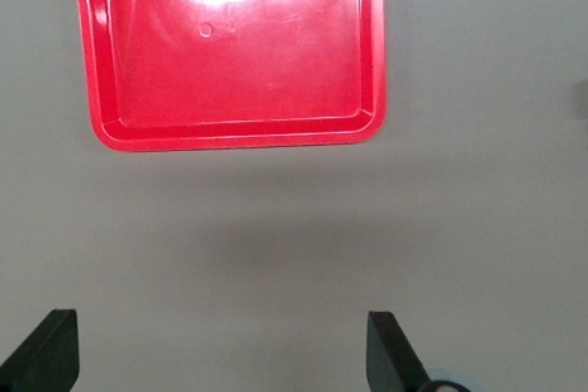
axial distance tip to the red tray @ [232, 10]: 16 in
